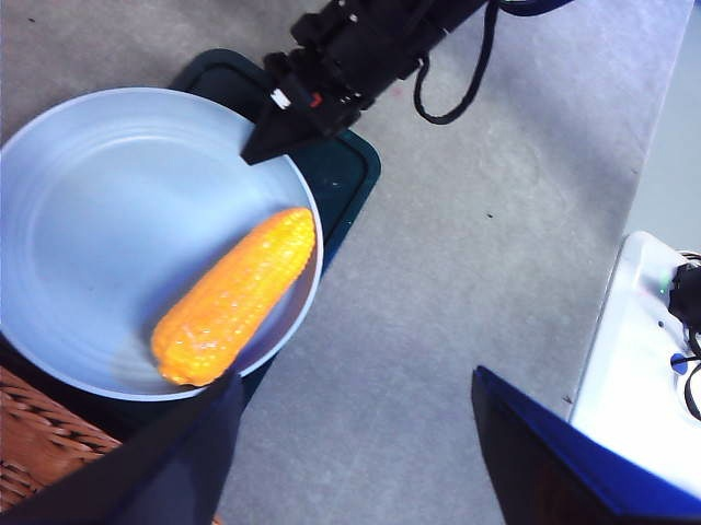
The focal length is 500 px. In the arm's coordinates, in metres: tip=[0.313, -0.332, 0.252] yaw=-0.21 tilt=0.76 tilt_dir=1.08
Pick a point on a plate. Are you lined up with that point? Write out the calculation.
Plate: at (99, 207)
Spot straight below the gripper: (274, 427)
Offset right in the image ≈ -0.122 m
Offset up in the image ≈ 0.136 m
Image right, in the arm's axes = (cos(yaw), sin(yaw)) = (cos(-0.21), sin(-0.21)) = (0.978, -0.208)
Image up, in the arm's axes = (-sin(yaw), cos(yaw)) = (0.208, 0.978)
Move = offset right * image right + offset up * image up = -0.122 * (0.978, -0.208) + 0.136 * (0.208, 0.978) = (-0.091, 0.158) m
Goal = tip + move = (0.313, -0.332) + (-0.091, 0.158) = (0.222, -0.174) m
Length of the move = sqrt((-0.091)^2 + 0.158^2) = 0.182 m
Lined up (within 0.02 m)? 0.182 >= 0.02, so no
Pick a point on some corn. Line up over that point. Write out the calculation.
Corn: at (236, 296)
Spot straight below the gripper: (274, 427)
Offset right in the image ≈ -0.032 m
Offset up in the image ≈ 0.072 m
Image right, in the arm's axes = (cos(yaw), sin(yaw)) = (cos(-0.21), sin(-0.21)) = (0.978, -0.208)
Image up, in the arm's axes = (-sin(yaw), cos(yaw)) = (0.208, 0.978)
Move = offset right * image right + offset up * image up = -0.032 * (0.978, -0.208) + 0.072 * (0.208, 0.978) = (-0.016, 0.077) m
Goal = tip + move = (0.313, -0.332) + (-0.016, 0.077) = (0.297, -0.255) m
Length of the move = sqrt((-0.016)^2 + 0.077^2) = 0.079 m
Already lined up (within 0.02 m)? 0.079 >= 0.02, so no
